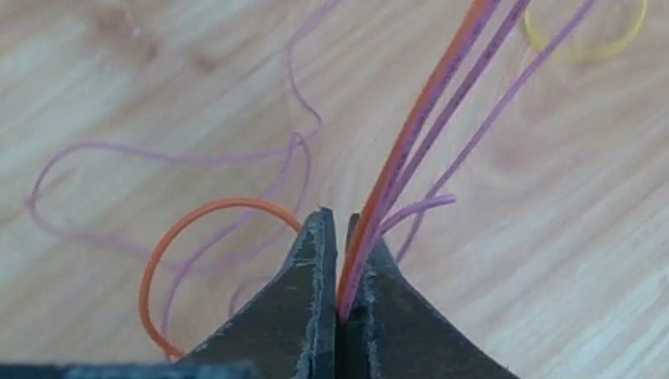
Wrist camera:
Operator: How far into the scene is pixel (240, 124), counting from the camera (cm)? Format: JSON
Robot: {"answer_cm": 26}
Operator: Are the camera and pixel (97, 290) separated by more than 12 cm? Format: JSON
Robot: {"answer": true}
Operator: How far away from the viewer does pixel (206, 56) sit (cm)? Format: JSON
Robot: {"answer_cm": 27}
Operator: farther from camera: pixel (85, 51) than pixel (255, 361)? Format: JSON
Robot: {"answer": true}
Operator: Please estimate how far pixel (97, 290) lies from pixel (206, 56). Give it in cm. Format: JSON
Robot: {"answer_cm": 9}
